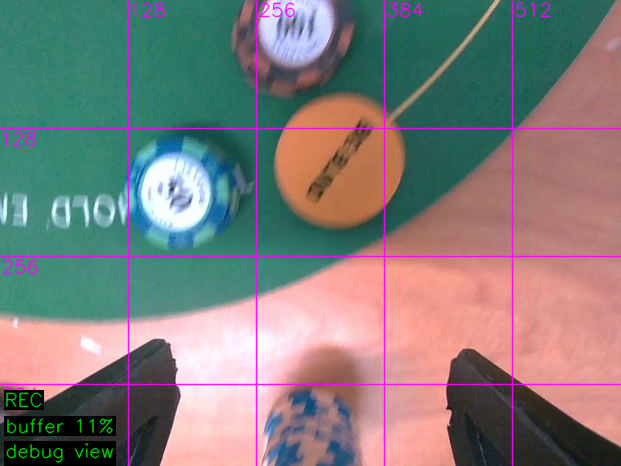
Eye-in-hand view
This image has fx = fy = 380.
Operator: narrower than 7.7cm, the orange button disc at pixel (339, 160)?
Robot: Yes
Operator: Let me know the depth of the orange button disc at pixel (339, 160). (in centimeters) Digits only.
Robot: 14.6
